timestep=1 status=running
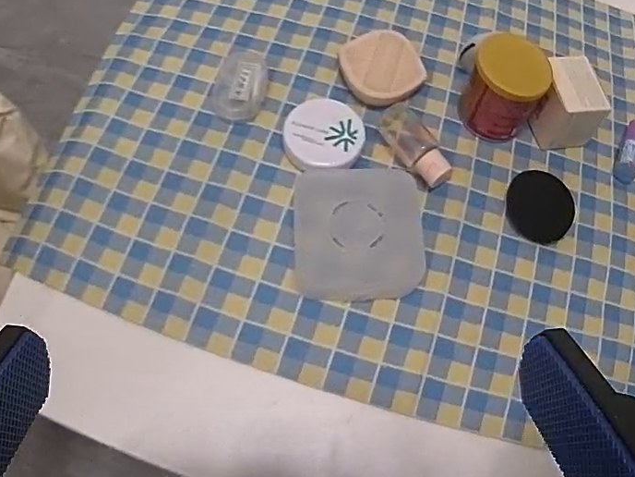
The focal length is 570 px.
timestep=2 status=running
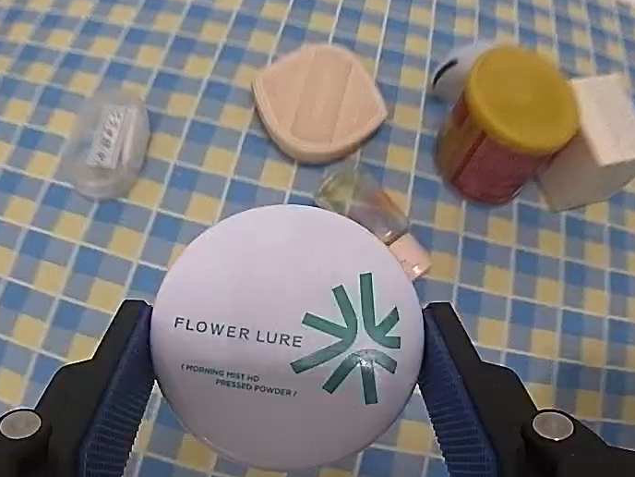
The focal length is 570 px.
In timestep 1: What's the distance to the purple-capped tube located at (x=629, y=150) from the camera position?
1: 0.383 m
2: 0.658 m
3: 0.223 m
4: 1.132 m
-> 1
